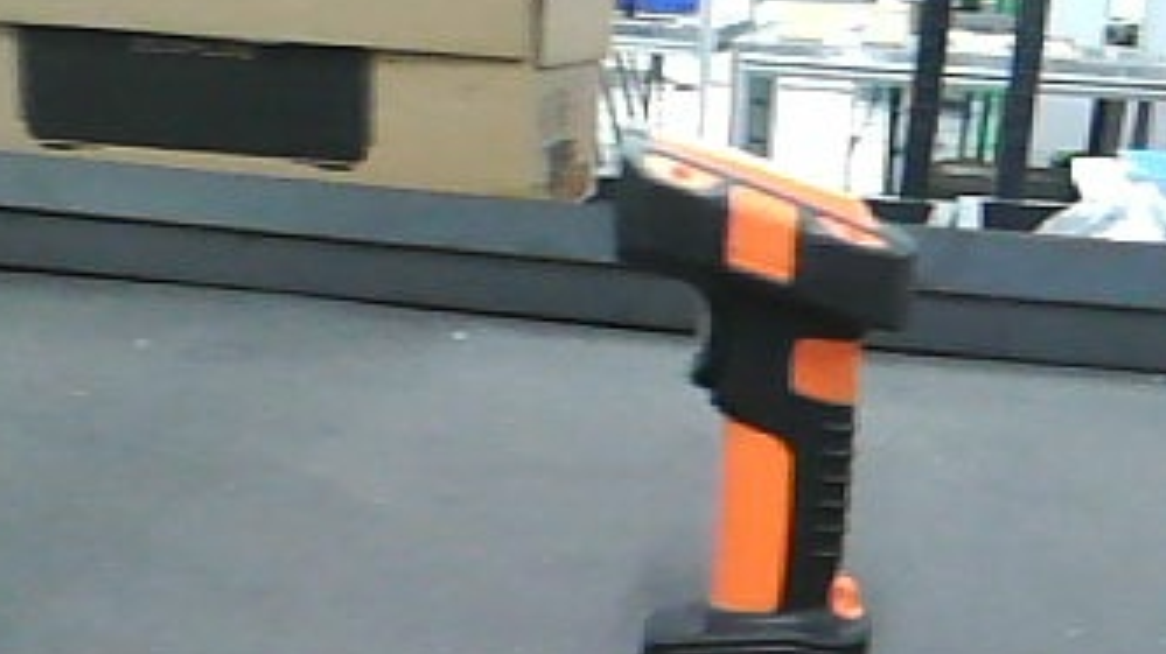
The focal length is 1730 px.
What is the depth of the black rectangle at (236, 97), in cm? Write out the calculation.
Real span ≈ 24.0 cm
Endpoints: (22, 82), (371, 107)
Apparent span = sqrt((371 - 22)^2 + (107 - 82)^2) = 350 px
Distance from the camera = focal length * real span / apparent span = 1730 * 24.0 / 350 = 118.6 cm
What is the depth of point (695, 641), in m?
0.578
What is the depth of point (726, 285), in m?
0.535
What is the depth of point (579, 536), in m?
0.735
